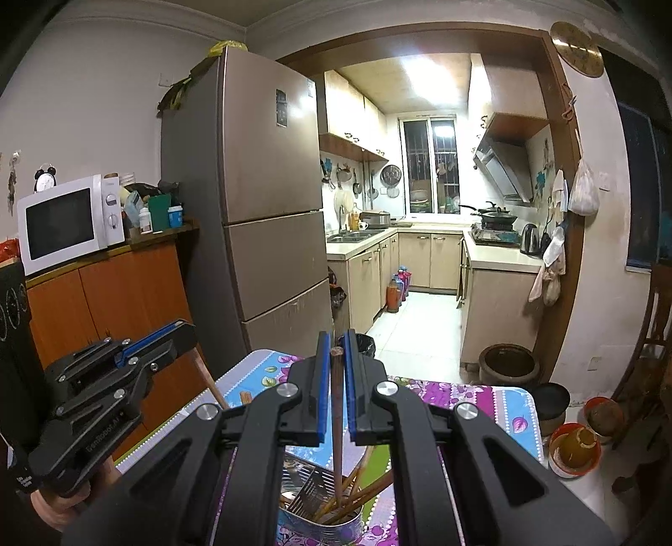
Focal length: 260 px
- Looking at this photo, what's the depth of the spot at pixel x=508, y=89? A rough figure will do.
- 91 cm.
- Distance of the spot at pixel x=412, y=114 from the lens? A rough figure will do.
- 279 cm.
- Find the depth of the spot at pixel x=515, y=250. A rough figure will do.
- 151 cm.
- Need the farther of the spot at pixel x=291, y=161 and the spot at pixel x=242, y=237 from the camera.
- The spot at pixel x=291, y=161.
- How far is the spot at pixel x=340, y=264 from me, looking through this camera? A rough figure will do.
- 173 cm.
